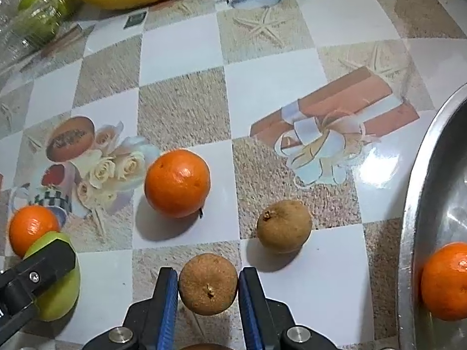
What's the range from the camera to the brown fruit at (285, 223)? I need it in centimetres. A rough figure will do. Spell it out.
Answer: Fourteen centimetres
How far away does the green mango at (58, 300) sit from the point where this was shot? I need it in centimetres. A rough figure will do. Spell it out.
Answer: Sixteen centimetres
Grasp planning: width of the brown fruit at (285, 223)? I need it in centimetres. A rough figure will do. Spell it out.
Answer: Three centimetres
